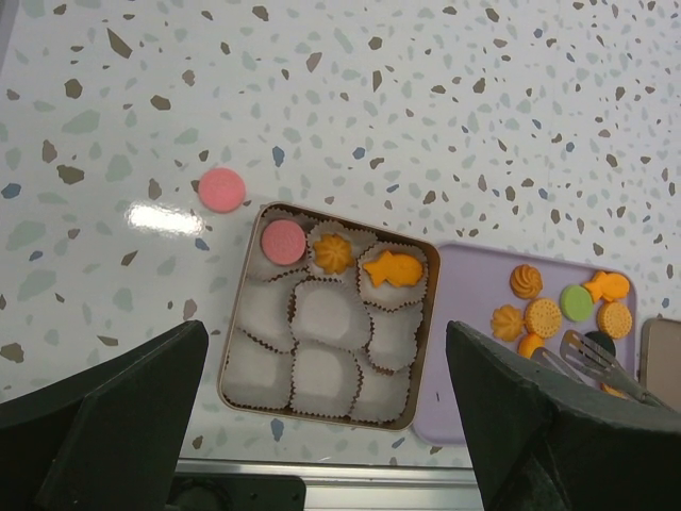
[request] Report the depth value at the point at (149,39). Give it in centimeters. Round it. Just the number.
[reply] 41
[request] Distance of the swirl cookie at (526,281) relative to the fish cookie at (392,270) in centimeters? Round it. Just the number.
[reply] 17
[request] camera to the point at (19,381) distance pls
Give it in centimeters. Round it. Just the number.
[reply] 35
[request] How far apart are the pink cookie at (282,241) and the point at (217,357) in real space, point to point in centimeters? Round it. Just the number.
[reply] 13
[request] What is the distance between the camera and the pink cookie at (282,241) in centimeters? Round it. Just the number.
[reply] 40
